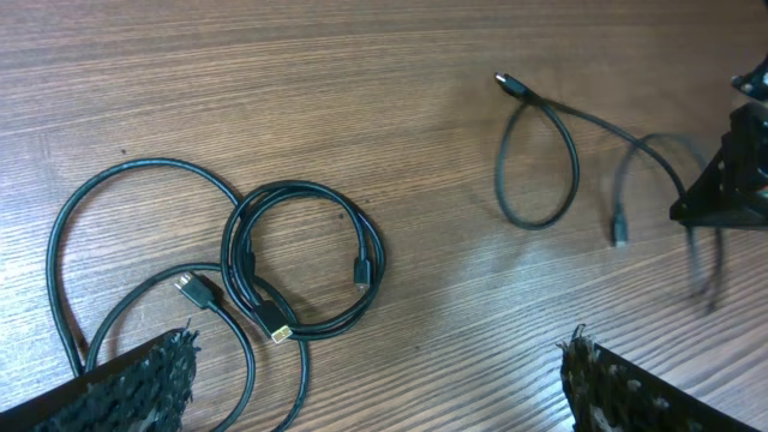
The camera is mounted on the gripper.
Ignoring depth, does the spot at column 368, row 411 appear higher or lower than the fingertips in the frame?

lower

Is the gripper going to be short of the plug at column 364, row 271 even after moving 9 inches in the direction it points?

no

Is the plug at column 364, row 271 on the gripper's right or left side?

left

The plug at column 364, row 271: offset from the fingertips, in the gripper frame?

left 0.6 inches; down 3.7 inches; forward 7.0 inches

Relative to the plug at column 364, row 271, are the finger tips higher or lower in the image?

lower

